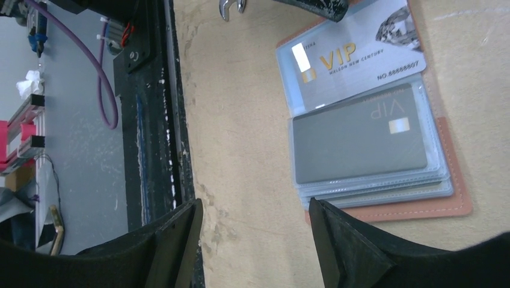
(1) In an image editor, if I drag the gripper horizontally until it overlaps the white VIP card at (358,53), which direction, right or left, do I drag?
Solution: right
(2) If the VIP credit card at (358,138) slid straight away from the gripper, which way would it move across this image, left or right?
Solution: right
